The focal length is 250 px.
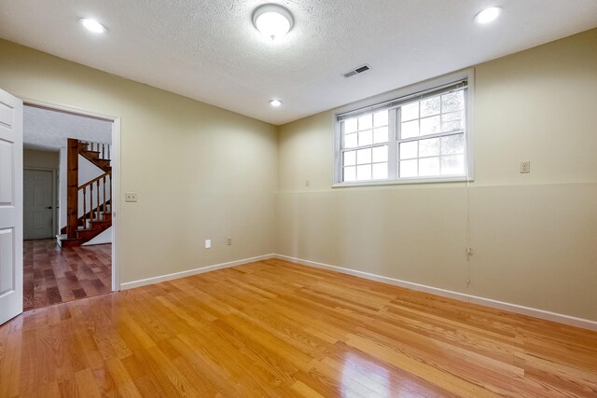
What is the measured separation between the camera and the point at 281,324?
85.8 inches

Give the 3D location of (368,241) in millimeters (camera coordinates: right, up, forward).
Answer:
(991, -604, 3512)

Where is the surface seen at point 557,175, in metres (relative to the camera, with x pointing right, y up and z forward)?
(2.35, 0.21, 2.27)

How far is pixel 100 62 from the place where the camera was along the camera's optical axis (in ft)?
8.84

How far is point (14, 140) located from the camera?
2.29 metres

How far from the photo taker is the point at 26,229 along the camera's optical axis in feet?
23.6

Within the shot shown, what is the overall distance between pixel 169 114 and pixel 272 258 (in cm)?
295

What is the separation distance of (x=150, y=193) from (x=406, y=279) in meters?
3.45

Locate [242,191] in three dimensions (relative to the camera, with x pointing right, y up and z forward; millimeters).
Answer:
(-964, 130, 4332)

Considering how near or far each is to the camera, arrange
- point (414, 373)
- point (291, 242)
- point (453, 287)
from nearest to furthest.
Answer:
point (414, 373)
point (453, 287)
point (291, 242)

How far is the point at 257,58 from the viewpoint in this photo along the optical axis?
259 cm

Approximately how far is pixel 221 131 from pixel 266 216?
1.70m

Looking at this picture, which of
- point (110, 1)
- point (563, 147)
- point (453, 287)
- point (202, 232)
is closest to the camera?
point (110, 1)

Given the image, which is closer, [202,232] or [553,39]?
[553,39]

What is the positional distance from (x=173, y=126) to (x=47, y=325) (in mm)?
2529

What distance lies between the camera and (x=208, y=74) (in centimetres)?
293

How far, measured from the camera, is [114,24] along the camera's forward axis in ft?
6.89

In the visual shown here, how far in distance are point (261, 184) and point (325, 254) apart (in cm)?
173

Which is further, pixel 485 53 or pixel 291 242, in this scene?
pixel 291 242

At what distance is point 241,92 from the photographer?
3439 mm

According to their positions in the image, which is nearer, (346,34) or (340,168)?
(346,34)

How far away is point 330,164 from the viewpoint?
159 inches

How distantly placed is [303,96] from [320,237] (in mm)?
2193
